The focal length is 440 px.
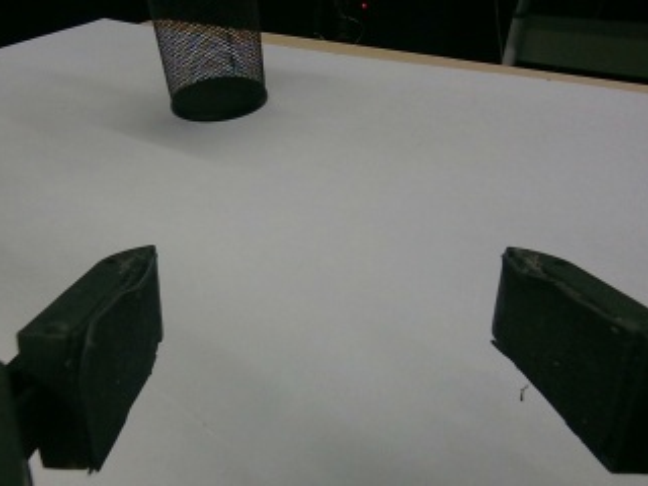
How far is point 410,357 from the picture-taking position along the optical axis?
6.93 inches

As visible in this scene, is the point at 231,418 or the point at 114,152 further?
the point at 114,152

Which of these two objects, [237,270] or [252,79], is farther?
[252,79]

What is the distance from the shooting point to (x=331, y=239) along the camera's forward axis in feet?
0.759

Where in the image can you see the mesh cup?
(209, 61)

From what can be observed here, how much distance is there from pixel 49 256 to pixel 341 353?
0.537 ft

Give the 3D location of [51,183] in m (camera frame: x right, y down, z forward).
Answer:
(-0.181, -0.040, 0.278)

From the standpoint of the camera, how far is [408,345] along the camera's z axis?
0.180m

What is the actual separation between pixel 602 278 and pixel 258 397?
6.39 inches

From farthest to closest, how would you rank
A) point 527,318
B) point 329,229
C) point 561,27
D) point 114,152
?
1. point 561,27
2. point 114,152
3. point 329,229
4. point 527,318

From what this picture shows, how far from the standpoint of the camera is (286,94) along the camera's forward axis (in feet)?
1.252

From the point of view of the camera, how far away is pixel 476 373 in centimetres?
17.1

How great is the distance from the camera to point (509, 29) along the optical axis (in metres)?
1.545

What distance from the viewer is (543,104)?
0.350m

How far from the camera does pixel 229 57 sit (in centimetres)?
31.9

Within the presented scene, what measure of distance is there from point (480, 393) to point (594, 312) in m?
0.104

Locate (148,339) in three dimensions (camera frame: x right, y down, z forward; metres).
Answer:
(-0.034, 0.019, 0.082)
